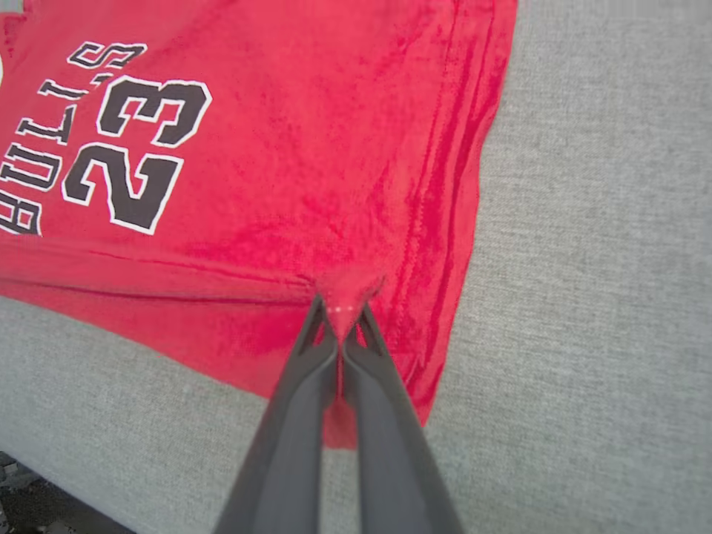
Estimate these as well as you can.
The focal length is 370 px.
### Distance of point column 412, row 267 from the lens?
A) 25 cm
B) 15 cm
B) 15 cm

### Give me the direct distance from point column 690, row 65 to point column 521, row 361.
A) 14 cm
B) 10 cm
A) 14 cm

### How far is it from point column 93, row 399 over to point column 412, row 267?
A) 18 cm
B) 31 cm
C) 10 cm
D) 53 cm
A) 18 cm

